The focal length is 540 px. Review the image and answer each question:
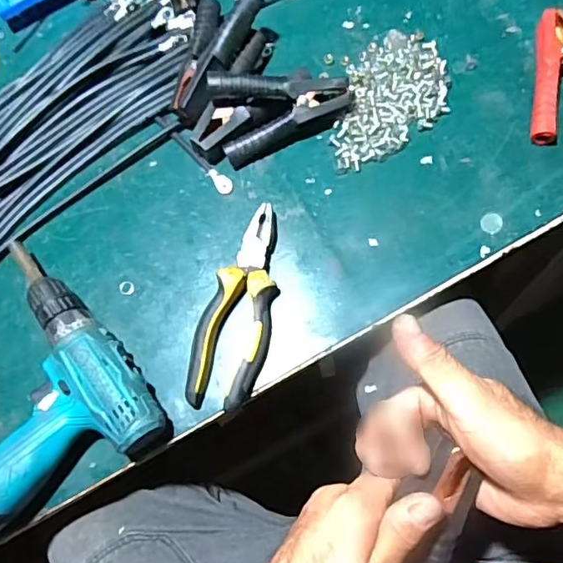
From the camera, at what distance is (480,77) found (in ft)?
1.877

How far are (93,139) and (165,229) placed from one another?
0.134m

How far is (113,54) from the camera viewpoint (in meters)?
0.628

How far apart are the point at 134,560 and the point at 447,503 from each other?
0.322m

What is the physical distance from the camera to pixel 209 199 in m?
0.569

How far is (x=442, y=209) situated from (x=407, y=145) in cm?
7.7

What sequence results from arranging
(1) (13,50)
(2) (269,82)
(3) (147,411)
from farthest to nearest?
(1) (13,50), (2) (269,82), (3) (147,411)

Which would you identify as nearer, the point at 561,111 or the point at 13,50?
the point at 561,111

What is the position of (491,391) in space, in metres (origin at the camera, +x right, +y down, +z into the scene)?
(0.119, 0.063, 0.291)

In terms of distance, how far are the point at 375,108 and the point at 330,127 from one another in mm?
49

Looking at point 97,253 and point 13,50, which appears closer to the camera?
point 97,253

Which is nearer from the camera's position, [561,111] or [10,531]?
[10,531]

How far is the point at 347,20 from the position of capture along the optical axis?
0.622 m

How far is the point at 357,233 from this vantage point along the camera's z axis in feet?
1.763

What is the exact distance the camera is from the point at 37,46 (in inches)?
25.96

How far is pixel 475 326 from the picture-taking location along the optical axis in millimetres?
524

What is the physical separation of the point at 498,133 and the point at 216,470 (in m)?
0.856

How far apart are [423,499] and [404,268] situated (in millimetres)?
259

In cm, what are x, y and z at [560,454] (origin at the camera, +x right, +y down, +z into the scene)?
(15.1, 9.4, 27.2)

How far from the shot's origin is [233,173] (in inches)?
22.62

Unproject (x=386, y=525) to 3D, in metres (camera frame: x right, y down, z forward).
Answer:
(0.063, 0.146, 0.302)

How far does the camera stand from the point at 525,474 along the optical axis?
0.272m

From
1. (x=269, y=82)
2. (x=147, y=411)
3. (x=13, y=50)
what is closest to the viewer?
(x=147, y=411)
